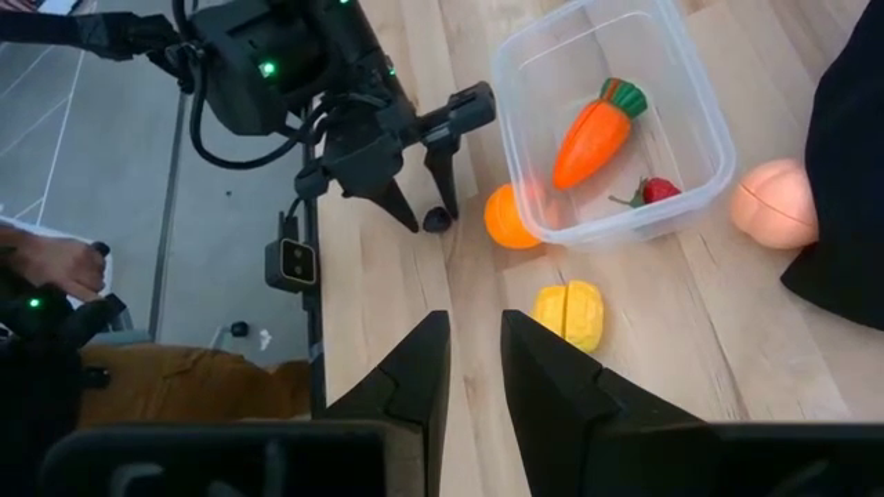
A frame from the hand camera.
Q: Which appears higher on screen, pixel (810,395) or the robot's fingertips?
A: The robot's fingertips.
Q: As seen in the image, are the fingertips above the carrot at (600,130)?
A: No.
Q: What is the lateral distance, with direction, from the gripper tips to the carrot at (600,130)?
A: 10.8 centimetres to the right.
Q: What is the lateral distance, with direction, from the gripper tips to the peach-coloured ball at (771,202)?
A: 18.0 centimetres to the right.
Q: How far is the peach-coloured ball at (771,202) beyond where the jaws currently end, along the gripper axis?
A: ~15.3 centimetres.
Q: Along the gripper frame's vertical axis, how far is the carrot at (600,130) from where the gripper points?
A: 2.5 centimetres up.
